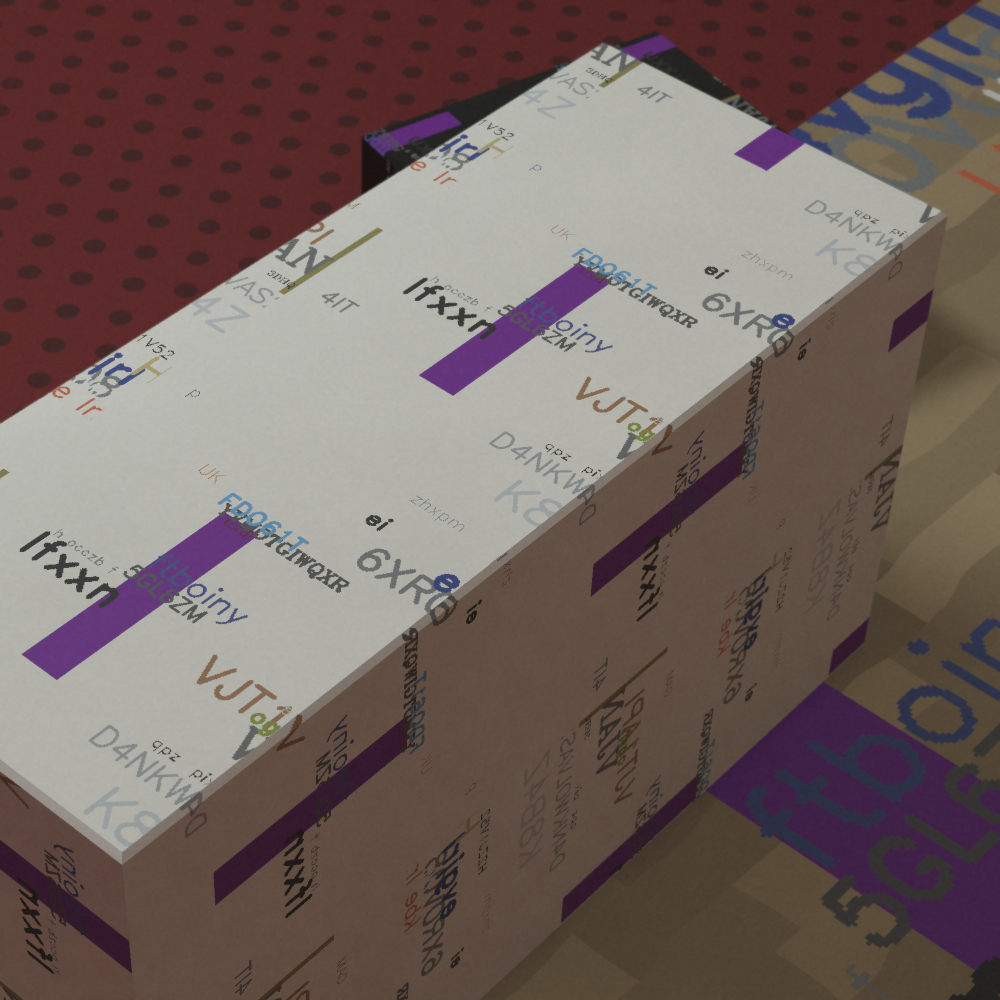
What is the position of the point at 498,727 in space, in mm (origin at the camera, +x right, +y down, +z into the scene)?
(0, 30, 345)

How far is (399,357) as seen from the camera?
0.350 meters

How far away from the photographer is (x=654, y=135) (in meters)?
0.391

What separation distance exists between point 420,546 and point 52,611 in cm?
4.6

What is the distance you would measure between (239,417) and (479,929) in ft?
0.278

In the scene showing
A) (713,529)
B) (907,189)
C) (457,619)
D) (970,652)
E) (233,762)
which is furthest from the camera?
(907,189)

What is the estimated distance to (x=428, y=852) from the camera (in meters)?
0.346

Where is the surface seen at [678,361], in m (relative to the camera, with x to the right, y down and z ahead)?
(0.024, -0.019, 0.352)

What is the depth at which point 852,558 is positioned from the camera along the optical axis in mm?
418

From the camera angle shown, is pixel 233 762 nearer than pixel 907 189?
Yes

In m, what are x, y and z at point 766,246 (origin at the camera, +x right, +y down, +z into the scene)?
(0.038, -0.036, 0.372)

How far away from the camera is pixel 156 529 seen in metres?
0.324

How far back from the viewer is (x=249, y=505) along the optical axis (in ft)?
1.076

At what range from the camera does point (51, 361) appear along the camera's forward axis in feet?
1.604

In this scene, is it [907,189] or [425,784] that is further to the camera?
[907,189]

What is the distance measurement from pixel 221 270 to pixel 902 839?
0.602ft

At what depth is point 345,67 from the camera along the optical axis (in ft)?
1.853

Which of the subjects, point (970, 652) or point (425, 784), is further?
point (970, 652)

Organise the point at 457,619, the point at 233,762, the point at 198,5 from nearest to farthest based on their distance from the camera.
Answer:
1. the point at 233,762
2. the point at 457,619
3. the point at 198,5

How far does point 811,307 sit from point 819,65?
0.224 meters

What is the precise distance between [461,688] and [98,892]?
0.191ft

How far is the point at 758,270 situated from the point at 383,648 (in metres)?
0.091

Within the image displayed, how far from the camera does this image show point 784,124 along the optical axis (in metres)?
0.556
